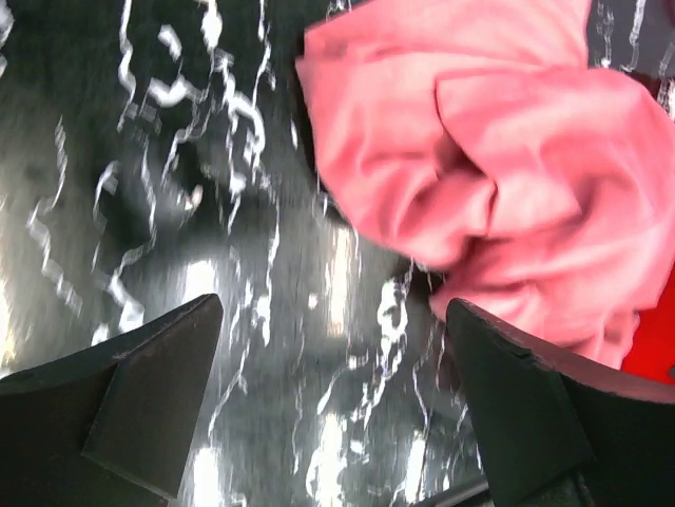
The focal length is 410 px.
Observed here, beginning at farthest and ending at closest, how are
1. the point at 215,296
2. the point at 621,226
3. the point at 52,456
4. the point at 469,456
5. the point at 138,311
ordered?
the point at 469,456
the point at 621,226
the point at 138,311
the point at 215,296
the point at 52,456

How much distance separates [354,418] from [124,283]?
0.584ft

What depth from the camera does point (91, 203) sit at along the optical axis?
17.8 centimetres

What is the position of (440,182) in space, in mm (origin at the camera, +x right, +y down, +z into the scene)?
(57, -42, 232)

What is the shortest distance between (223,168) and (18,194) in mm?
84

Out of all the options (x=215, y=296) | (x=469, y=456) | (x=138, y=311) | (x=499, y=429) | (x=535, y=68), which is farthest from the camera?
(x=469, y=456)

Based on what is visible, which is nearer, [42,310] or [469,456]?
[42,310]

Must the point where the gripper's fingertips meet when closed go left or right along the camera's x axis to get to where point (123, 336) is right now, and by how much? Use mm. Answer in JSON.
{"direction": "left", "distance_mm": 52}

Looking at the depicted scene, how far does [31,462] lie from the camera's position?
0.201 feet

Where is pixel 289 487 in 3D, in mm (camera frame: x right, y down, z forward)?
(-33, 155, 275)

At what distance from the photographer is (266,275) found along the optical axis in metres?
0.227

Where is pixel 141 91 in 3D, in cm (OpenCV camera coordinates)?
(-8.5, -7.2, 17.7)

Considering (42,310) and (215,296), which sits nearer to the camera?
(215,296)

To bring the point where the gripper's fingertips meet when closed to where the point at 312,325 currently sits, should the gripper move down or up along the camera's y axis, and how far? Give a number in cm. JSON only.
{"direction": "down", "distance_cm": 2.2}

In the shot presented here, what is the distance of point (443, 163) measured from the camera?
0.790 ft

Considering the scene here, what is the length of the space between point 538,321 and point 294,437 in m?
0.177

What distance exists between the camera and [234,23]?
187 millimetres

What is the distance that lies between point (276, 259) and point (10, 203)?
0.392 ft

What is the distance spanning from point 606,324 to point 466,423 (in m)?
0.139

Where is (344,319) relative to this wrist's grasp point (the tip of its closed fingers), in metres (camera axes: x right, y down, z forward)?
(0.005, 0.020, 0.112)

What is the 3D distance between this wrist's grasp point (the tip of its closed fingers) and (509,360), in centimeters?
6.7

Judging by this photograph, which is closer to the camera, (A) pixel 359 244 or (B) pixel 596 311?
(A) pixel 359 244

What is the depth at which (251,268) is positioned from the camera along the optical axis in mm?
222

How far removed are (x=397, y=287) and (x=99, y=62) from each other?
0.661 ft

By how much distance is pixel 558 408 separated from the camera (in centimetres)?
7.6

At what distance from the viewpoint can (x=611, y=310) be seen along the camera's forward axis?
280 mm

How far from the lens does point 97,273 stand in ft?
0.610
